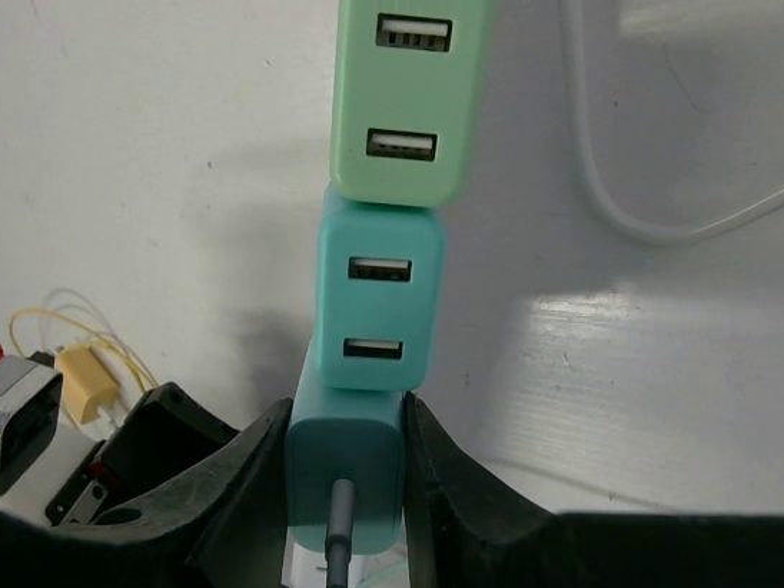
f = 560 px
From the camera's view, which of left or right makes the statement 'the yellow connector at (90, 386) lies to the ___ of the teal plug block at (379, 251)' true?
Left.

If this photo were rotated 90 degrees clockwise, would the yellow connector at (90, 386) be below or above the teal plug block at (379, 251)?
Above.

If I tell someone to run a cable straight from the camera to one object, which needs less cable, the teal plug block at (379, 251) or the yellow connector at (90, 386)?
The teal plug block.

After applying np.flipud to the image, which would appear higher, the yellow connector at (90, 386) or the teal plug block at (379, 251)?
The yellow connector.

